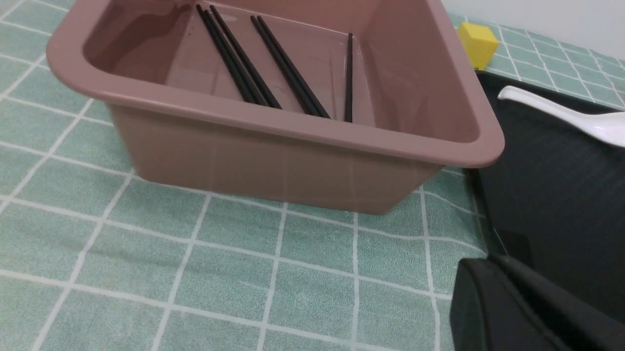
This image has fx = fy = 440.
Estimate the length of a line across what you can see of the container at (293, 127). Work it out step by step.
Actual span ≈ 20.5 cm
Opposite edges: (108, 107), (490, 107)
Span in the image = 490 - 108 = 382 px
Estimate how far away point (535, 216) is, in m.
0.33
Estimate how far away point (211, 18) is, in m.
0.41
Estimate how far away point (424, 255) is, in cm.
28.4
